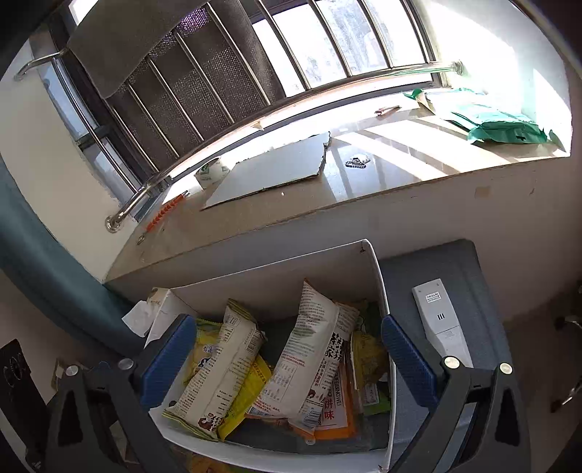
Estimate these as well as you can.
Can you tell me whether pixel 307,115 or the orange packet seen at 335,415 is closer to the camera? the orange packet seen at 335,415
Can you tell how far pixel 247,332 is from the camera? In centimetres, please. 27.1 centimetres
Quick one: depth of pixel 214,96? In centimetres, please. 54.2 centimetres
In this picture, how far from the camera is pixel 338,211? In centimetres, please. 27.8 centimetres
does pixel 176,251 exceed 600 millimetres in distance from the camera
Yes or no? no
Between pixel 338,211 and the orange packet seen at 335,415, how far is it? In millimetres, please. 241 millimetres
